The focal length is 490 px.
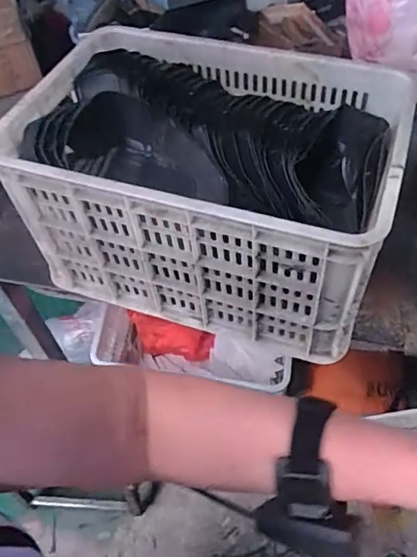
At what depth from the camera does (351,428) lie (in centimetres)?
31.2

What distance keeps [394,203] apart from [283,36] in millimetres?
874

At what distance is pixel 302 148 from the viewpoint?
0.692m

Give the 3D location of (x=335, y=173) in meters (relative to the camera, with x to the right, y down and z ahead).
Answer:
(0.189, -0.155, 0.708)

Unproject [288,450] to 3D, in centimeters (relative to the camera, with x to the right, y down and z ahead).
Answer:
(5.2, 11.0, 31.7)

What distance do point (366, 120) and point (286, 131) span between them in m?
0.119

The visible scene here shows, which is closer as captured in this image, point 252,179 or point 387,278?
point 252,179

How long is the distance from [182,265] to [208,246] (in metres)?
0.079

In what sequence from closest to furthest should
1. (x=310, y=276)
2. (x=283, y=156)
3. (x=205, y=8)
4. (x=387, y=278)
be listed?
(x=310, y=276) < (x=283, y=156) < (x=387, y=278) < (x=205, y=8)

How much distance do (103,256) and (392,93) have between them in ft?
1.602

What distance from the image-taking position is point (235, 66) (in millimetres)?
751

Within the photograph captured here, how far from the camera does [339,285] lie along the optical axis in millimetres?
583

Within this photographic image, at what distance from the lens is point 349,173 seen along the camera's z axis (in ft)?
2.062

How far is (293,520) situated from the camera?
0.333 meters

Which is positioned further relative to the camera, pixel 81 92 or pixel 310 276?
pixel 81 92

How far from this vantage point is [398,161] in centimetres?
57.2

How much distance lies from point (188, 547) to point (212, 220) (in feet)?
3.346

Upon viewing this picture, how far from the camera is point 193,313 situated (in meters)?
0.771

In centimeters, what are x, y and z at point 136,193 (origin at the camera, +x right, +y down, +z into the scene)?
(-8.3, -9.8, 56.5)

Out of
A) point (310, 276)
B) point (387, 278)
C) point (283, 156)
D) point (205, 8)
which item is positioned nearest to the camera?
point (310, 276)

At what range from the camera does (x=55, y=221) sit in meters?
0.685

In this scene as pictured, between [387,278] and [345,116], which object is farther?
[387,278]

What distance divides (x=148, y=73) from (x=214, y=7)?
66.5 centimetres
